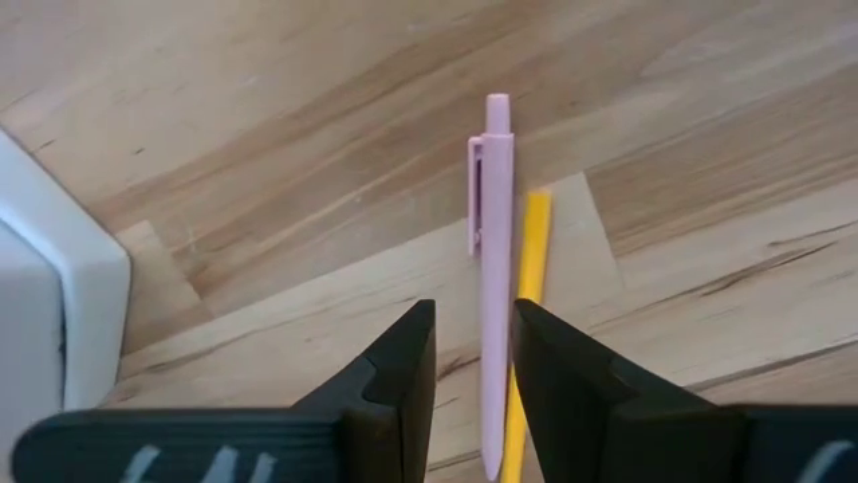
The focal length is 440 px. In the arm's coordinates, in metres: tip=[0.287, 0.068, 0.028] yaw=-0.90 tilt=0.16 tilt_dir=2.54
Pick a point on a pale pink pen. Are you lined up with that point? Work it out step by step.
Pale pink pen: at (495, 270)
Where the gripper would land: (485, 255)
Offset right in the picture ≈ 0.003 m
Offset up in the picture ≈ -0.005 m
Picture right, in the arm's axes = (cos(yaw), sin(yaw)) = (cos(-0.90), sin(-0.90)) = (0.622, -0.783)
Picture up, in the arm's axes = (-sin(yaw), cos(yaw)) = (0.783, 0.622)
Move = offset right * picture right + offset up * picture up = 0.003 * (0.622, -0.783) + (-0.005) * (0.783, 0.622) = (-0.002, -0.005) m
Target = tip + move = (0.287, 0.068) + (-0.002, -0.005) = (0.285, 0.063) m
Distance to move = sqrt((-0.002)^2 + (-0.005)^2) = 0.005 m
Lined up (within 0.02 m)? 0.005 < 0.02, so yes
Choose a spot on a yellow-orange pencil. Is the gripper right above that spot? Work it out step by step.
Yellow-orange pencil: at (534, 252)
Where the gripper would land: (485, 255)
Offset right in the picture ≈ 0.015 m
Offset up in the picture ≈ 0.002 m
Picture right, in the arm's axes = (cos(yaw), sin(yaw)) = (cos(-0.90), sin(-0.90)) = (0.622, -0.783)
Picture up, in the arm's axes = (-sin(yaw), cos(yaw)) = (0.783, 0.622)
Move = offset right * picture right + offset up * picture up = 0.015 * (0.622, -0.783) + 0.002 * (0.783, 0.622) = (0.011, -0.011) m
Target = tip + move = (0.287, 0.068) + (0.011, -0.011) = (0.298, 0.057) m
Distance to move = sqrt(0.011^2 + (-0.011)^2) = 0.016 m
Lined up (within 0.02 m)? 0.016 < 0.02, so yes
